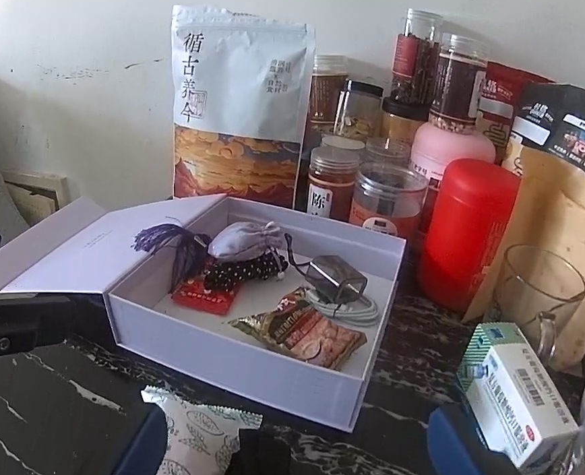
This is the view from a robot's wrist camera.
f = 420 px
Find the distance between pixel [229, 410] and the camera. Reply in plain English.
From the lens, pixel [229, 410] is about 27.6 cm away.
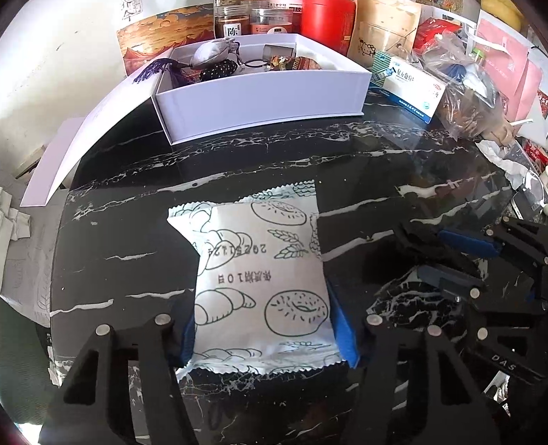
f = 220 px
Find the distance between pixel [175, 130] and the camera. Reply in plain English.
From the lens, pixel [175, 130] is about 18.0 cm away.
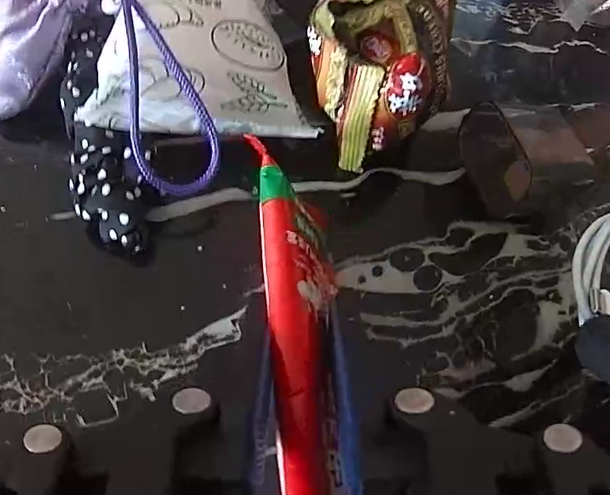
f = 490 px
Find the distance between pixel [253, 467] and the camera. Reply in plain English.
From the lens, pixel [253, 467] is about 6.9 cm away.
